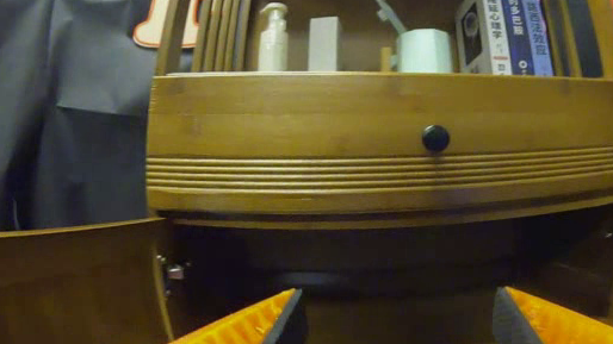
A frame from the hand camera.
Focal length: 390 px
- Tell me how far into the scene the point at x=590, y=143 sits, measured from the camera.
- 30.2 centimeters
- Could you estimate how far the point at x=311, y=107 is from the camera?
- 32.6 centimeters
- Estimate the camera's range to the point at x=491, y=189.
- 31.2 centimeters
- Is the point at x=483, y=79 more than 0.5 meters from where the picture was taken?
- no
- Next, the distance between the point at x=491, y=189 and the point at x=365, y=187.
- 11.4 centimeters
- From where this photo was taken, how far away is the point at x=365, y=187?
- 32.4 centimeters
